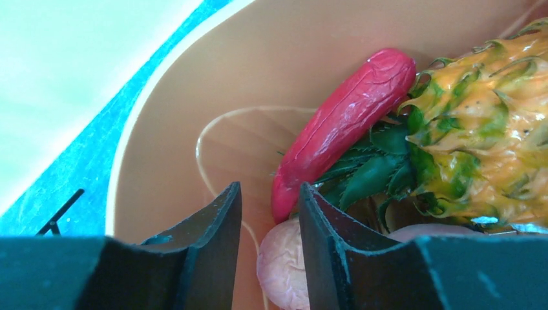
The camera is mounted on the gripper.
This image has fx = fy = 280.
Query: Which side, right or left, should the arm veer to avoid clipping the red chilli at (371, 92)? Answer in JSON.
Result: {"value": "left"}
Query: Which direction, right or left, would the pineapple at (461, 155) need to go to end up on the other side of the red chilli at (371, 92) as seen by the camera? Answer in JSON.
Result: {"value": "left"}
Query: Which way should the camera turn, right or left, for the pineapple at (461, 155) to still be visible after whatever is at the centre of the current view has left the frame? Answer in JSON.
Result: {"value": "right"}
